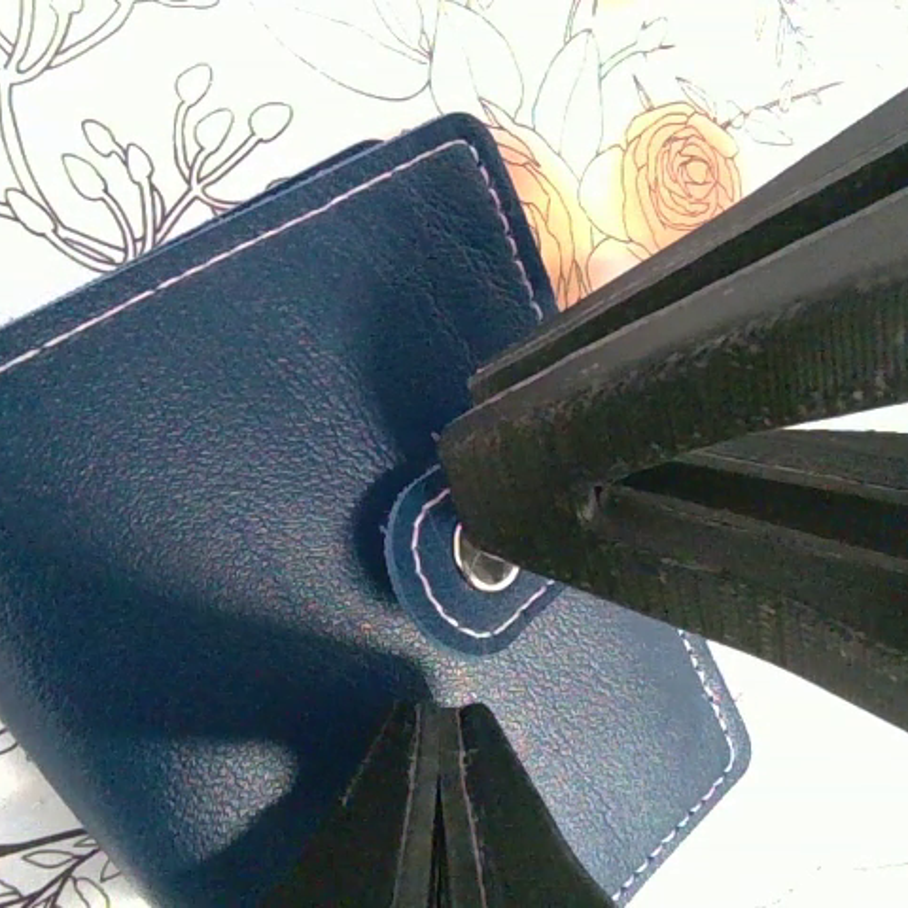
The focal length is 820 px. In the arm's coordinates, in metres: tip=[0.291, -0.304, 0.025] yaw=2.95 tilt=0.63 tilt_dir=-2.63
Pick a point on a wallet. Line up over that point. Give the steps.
Wallet: pixel (140, 483)
Spot straight below the gripper: (377, 700)
Error right in the picture ≈ -0.033 m
Error up in the picture ≈ 0.032 m
Picture right, in the arm's axes = (cos(yaw), sin(yaw)) = (cos(2.95), sin(2.95)) = (-0.982, 0.190)
Picture up, in the arm's axes = (-sin(yaw), cos(yaw)) = (-0.190, -0.982)
Move = error right × picture right + error up × picture up = -0.033 × (-0.982, 0.190) + 0.032 × (-0.190, -0.982) = (0.026, -0.038) m
Target = tip + move = (0.291, -0.304) + (0.026, -0.038) = (0.317, -0.342) m
Distance to move = √(0.026² + (-0.038)²) = 0.046 m
Lined up already (within 0.02 m)? 0.046 ≥ 0.02, so no
